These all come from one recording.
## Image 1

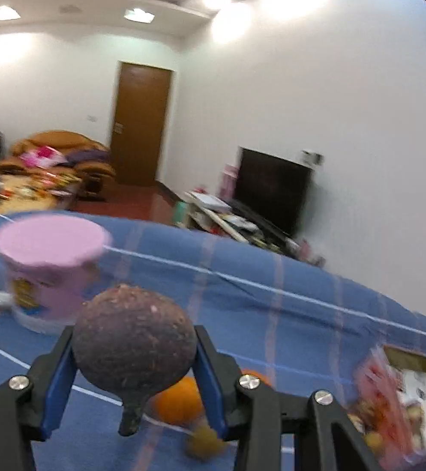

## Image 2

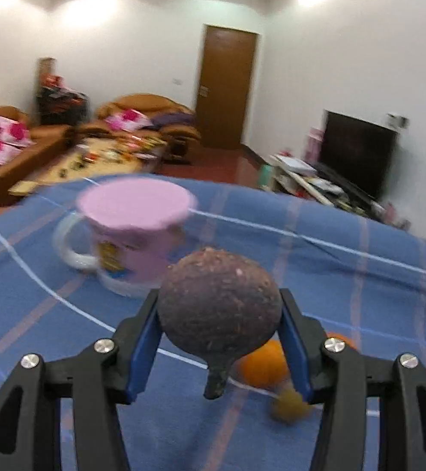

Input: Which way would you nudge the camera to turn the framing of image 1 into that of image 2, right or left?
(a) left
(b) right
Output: a
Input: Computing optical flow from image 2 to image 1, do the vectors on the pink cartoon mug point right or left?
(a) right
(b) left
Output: b
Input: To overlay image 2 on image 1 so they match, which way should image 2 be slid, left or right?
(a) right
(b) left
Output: b
